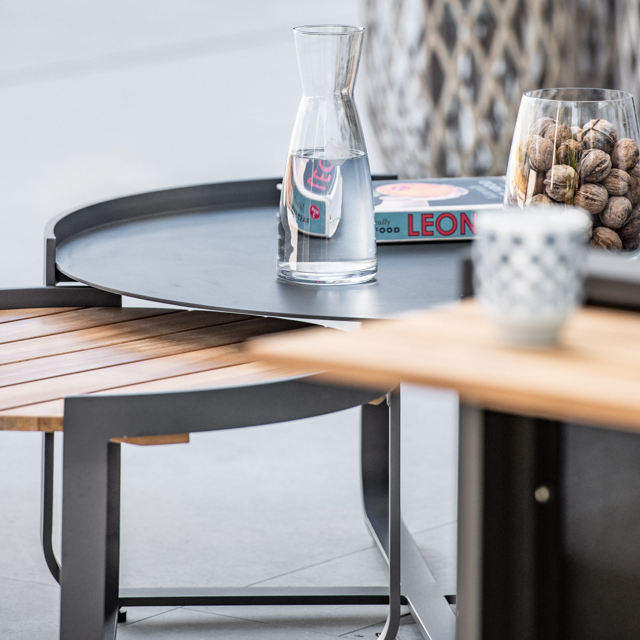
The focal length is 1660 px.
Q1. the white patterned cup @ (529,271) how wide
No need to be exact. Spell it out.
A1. eight centimetres

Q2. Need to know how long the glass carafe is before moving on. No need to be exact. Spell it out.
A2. twenty-five centimetres

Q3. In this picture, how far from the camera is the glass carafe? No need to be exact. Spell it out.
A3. one hundred fifty-nine centimetres

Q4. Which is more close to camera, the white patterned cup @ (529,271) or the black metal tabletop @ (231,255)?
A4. the white patterned cup

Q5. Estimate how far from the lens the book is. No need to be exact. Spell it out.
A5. one hundred seventy-seven centimetres

